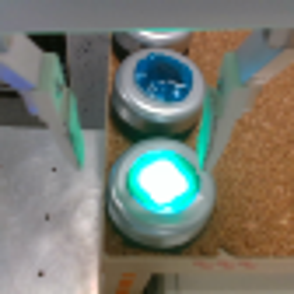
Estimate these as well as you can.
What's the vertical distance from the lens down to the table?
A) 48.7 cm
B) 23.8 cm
B)
